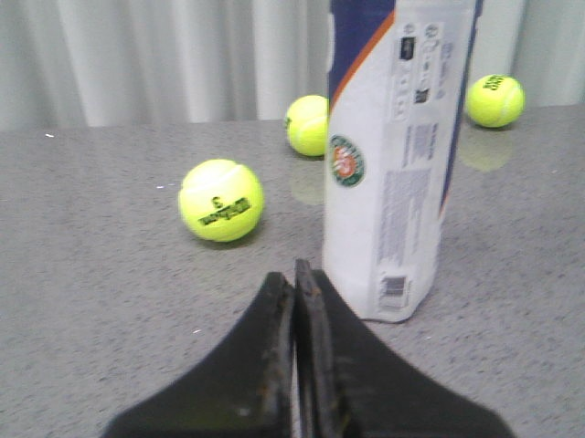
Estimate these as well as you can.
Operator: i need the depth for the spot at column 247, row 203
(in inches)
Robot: 13.8 inches.
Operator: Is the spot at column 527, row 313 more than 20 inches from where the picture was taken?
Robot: Nope.
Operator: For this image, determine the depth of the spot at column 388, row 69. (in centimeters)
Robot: 20.7 centimeters.
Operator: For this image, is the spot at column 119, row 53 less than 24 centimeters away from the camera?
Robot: Nope.
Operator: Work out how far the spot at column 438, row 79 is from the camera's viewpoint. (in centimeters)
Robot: 20.9 centimeters.
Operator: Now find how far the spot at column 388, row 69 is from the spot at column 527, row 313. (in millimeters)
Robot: 203 millimeters.
